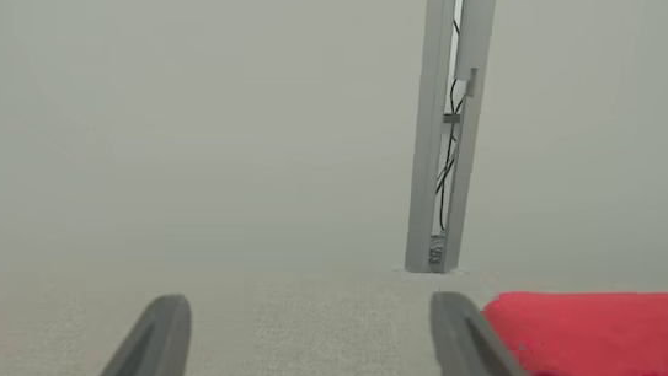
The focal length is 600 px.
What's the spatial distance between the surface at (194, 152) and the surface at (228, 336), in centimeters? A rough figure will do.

Roughly 42 centimeters.

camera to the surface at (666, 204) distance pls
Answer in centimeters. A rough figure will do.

Roughly 77 centimeters.

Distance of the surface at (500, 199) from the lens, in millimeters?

Roughly 785 millimeters.

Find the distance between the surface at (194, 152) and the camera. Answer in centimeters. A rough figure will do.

Roughly 77 centimeters.

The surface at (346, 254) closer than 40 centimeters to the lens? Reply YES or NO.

NO.

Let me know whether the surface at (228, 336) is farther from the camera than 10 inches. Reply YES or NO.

YES.

